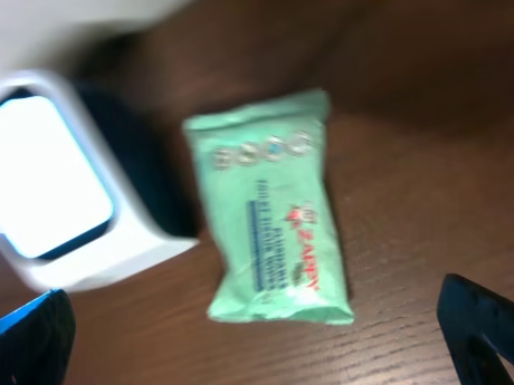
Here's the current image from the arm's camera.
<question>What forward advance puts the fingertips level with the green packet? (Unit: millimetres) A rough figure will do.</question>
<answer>119</answer>
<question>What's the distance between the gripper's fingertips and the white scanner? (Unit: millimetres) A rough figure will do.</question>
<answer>151</answer>
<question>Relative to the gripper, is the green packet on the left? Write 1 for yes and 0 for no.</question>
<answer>0</answer>
